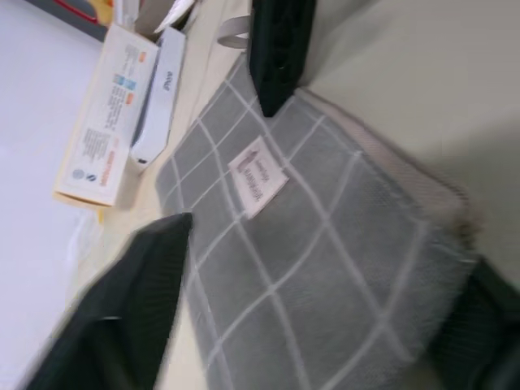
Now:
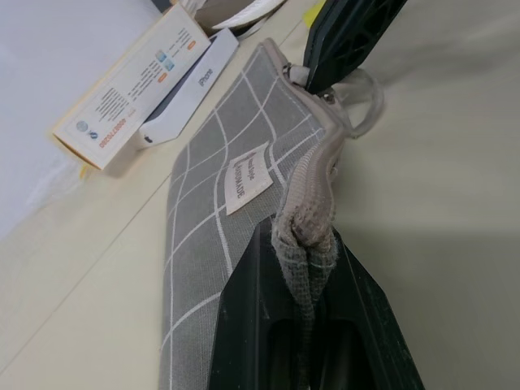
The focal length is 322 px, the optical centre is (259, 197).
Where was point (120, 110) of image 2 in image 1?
[105, 144]
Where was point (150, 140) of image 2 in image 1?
[144, 161]
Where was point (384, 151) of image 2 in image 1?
[347, 62]
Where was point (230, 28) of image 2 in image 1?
[171, 25]
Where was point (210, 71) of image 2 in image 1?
[170, 72]
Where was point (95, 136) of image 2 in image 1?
[93, 177]
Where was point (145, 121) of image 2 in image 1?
[131, 145]
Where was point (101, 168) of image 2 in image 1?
[112, 204]
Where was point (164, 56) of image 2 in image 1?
[122, 78]
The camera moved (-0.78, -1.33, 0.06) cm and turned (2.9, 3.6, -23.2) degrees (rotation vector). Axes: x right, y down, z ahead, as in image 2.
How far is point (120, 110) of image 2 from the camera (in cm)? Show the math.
In image 1: (105, 144)
Lens distortion: small
With the camera's turn undone = (105, 144) rotated by (-2.9, -3.6, 23.2) degrees = (113, 98)
Shift in y = 98 - 110 = -12 px
Pixels from centre = 98 - 197 = -99 px
Depth = (focal length × move down - pixels from centre × move ahead) / shift = (322 × (-1.33) - (-99) × 0.06) / (-12) = (-428.26 - (-5.94)) / (-12) = -422.32 / (-12) = 35.2 cm
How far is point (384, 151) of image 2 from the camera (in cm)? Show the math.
In image 1: (347, 62)
Lens distortion: small
With the camera's turn undone = (347, 62) rotated by (-2.9, -3.6, 23.2) degrees = (366, 122)
Shift in y = 122 - 151 = -29 px
Pixels from centre = 122 - 197 = -75 px
Depth = (focal length × move down - pixels from centre × move ahead) / shift = (322 × (-1.33) - (-75) × 0.06) / (-29) = (-428.26 - (-4.5)) / (-29) = -423.76 / (-29) = 14.6 cm
